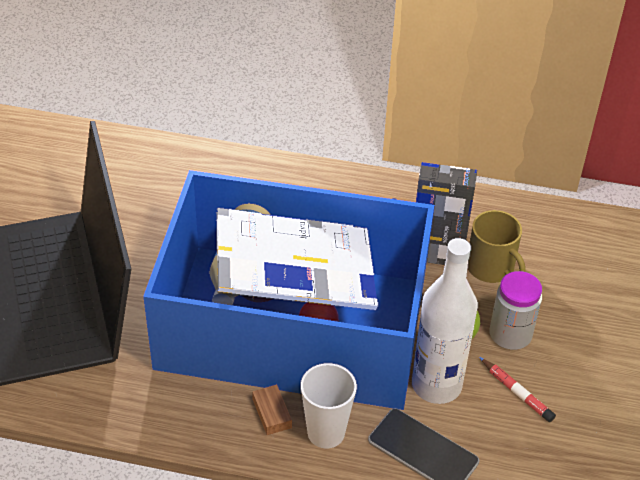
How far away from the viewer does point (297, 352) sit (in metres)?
1.721

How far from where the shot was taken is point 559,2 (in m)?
2.980

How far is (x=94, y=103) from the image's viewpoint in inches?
142.81

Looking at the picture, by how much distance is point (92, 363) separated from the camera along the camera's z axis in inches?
71.16

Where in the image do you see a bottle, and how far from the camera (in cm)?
(445,330), 166.1 cm

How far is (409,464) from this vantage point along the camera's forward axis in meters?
1.704

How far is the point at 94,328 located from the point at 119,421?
17.0cm

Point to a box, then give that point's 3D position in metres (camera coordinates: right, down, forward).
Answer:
(447, 204), at (0.197, -0.055, 1.871)

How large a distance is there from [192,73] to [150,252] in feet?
6.044

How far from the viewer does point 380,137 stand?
3.557 m

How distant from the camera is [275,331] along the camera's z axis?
1.695m

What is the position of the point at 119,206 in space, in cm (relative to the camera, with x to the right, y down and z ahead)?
(-33.9, -5.7, 204.5)

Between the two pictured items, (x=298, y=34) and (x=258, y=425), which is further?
(x=298, y=34)

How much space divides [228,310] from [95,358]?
0.260 meters

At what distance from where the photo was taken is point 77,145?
214.5 centimetres

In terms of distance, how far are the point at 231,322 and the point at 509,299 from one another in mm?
412

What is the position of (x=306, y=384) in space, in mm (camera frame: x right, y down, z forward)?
(-19, 201, 1684)

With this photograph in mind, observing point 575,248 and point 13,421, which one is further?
point 575,248
